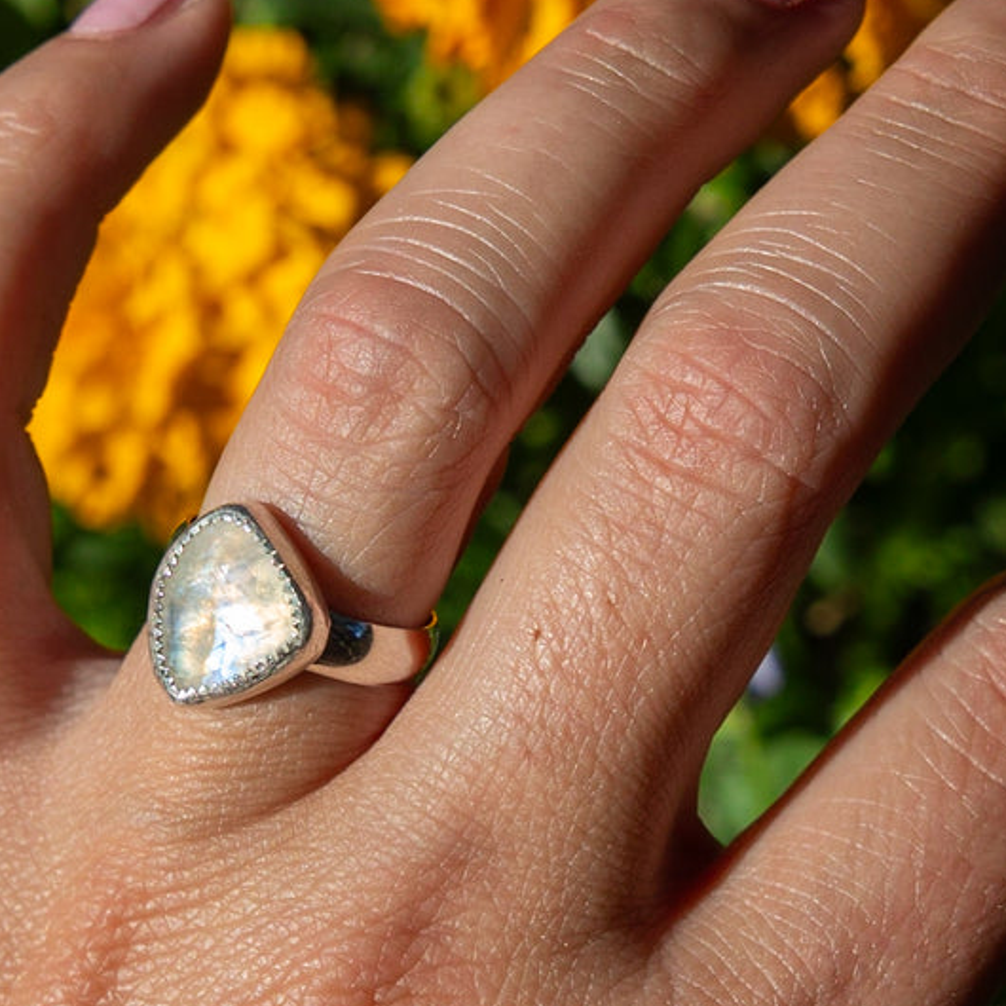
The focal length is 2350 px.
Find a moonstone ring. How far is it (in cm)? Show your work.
Pixel: (259, 617)
Edges: (156, 583), (422, 667)
Span in pixels = √((422 − 156)² + (667 − 583)²) = 279 px
Real span ≈ 2.0 cm
Depth = focal length × real span / span in pixels = 2350 × 2.0 / 279 = 16.8 cm
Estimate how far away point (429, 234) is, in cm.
17.4
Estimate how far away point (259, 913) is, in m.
0.17
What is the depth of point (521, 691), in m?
0.17
